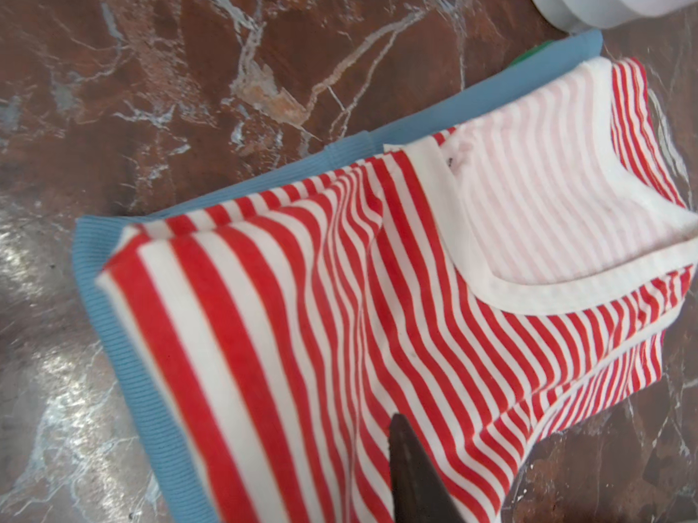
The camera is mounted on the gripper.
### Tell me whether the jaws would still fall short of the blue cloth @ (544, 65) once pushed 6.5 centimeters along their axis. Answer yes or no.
yes

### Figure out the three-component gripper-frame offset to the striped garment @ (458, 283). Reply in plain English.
Should be 5 centimeters to the right, 1 centimeter up and 6 centimeters forward.

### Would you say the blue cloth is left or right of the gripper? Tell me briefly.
The blue cloth? right.

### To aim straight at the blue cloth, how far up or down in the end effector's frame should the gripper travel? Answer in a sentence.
Nudge it 8 centimeters up.

